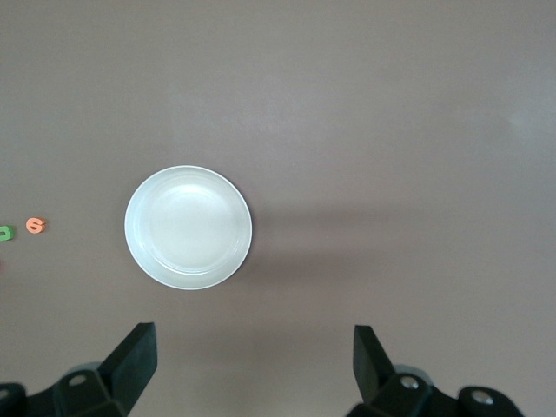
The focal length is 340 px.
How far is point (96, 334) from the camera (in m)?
0.571
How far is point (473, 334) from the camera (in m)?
0.579
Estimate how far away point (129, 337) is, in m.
0.133
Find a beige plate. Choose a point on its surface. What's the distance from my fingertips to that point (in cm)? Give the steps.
Where the fingertips would meet: pixel (258, 332), depth: about 16.4 cm
Beige plate: pixel (188, 228), depth: about 54.4 cm
Forward = object depth - fingertip depth = 54.4 - 16.4 = 38.0 cm
Right of the fingertips: about -13.8 cm
Down from the fingertips: about -2.9 cm
Distance = sqrt(forward^2 + right^2 + down^2) = sqrt(38.0^2 + (-13.8)^2 + (-2.9)^2) = 40.5 cm
